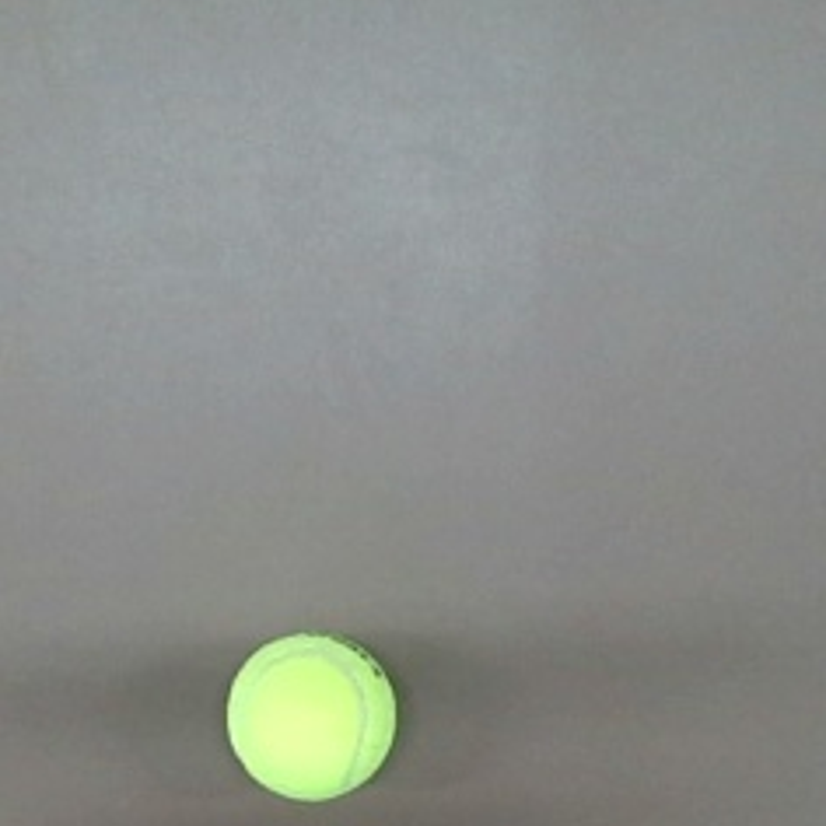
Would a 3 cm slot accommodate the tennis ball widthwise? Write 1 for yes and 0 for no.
0
